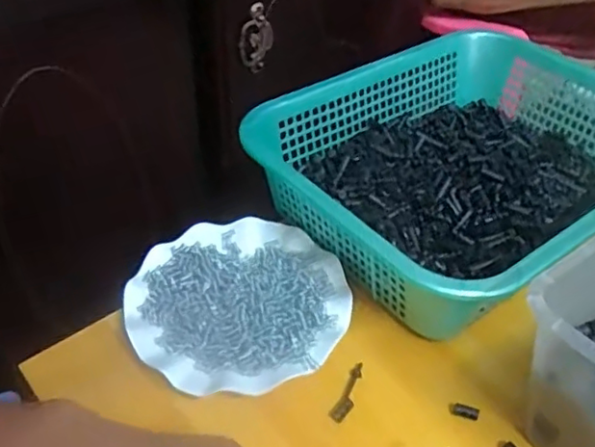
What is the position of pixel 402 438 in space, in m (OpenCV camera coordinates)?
(0.077, 0.157, 0.450)

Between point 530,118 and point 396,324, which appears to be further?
point 530,118

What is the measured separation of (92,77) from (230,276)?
35.5cm

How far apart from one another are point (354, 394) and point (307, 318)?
72 millimetres

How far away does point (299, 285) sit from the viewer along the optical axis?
1.737 ft

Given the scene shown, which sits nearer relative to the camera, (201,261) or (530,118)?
(201,261)

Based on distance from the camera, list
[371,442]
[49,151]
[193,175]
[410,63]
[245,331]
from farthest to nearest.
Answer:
[193,175]
[49,151]
[410,63]
[245,331]
[371,442]

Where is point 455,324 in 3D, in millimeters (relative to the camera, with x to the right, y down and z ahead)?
(126, 80, 489)

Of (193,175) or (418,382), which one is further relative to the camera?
(193,175)

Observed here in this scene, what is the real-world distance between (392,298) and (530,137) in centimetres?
32.0

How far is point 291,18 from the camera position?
82.6 cm

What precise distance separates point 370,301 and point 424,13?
25.22 inches

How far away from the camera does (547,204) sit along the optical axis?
1.912 ft

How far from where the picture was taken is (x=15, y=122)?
736 millimetres

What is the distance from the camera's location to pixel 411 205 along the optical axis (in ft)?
1.89

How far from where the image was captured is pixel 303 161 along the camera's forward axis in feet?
2.11

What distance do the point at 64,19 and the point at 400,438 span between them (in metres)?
0.54

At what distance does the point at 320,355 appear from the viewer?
47.7cm

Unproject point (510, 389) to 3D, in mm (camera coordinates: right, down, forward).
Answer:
(164, 128, 474)

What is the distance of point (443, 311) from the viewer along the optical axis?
0.49m

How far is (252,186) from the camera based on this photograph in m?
0.96

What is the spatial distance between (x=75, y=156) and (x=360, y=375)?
0.53 m

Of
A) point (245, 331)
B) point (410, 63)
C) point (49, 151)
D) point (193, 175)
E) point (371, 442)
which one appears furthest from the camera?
point (193, 175)
